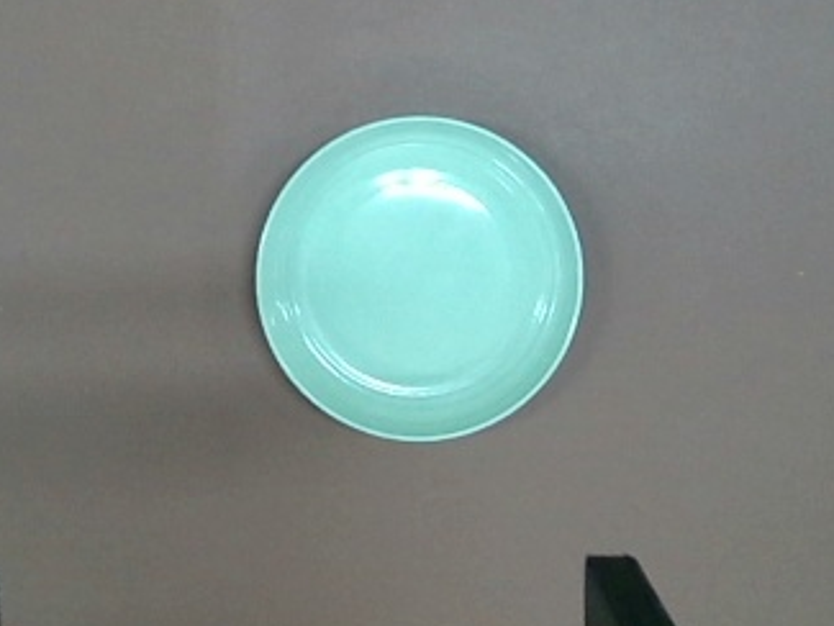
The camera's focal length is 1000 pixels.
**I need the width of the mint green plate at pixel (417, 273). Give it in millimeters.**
I'd estimate 196 millimeters.

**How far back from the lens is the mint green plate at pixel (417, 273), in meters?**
Around 0.622 meters.

